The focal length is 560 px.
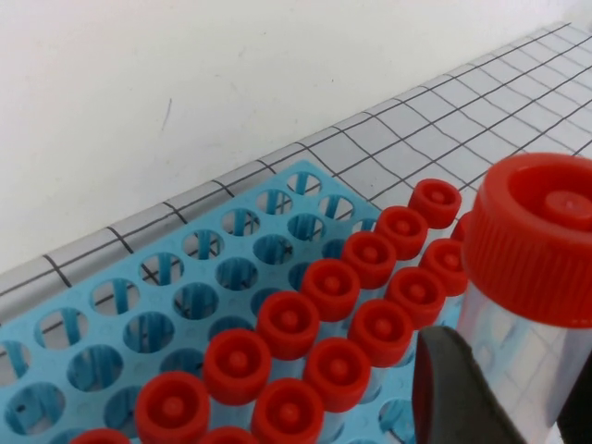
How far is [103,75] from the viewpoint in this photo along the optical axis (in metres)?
0.37

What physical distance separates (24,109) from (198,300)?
0.16 meters

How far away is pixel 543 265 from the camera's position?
0.09 metres

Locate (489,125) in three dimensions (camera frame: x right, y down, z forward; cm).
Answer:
(20.6, -11.1, 61.1)

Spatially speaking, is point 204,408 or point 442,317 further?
point 442,317

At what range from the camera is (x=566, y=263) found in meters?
0.09

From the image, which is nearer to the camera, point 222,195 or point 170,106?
point 170,106

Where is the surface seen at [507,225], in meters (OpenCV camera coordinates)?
(0.034, 0.000, 0.093)

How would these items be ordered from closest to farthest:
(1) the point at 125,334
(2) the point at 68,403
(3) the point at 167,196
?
(2) the point at 68,403 < (1) the point at 125,334 < (3) the point at 167,196

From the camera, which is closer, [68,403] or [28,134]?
[68,403]

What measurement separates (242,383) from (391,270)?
0.10m

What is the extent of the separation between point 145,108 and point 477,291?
0.35 m

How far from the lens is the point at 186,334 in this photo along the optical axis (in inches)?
12.52

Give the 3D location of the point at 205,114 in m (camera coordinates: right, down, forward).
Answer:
(-0.074, -0.090, 0.449)

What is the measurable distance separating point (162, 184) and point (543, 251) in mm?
402

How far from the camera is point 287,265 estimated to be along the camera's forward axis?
359mm

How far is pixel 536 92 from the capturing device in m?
0.68

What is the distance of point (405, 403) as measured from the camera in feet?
0.98

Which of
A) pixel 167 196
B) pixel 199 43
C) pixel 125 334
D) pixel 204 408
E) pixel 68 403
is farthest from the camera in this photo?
pixel 167 196

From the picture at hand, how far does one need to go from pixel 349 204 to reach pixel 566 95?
0.41 meters

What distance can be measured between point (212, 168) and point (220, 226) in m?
0.11

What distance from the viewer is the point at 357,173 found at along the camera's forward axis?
0.52 meters

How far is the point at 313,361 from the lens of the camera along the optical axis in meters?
0.24
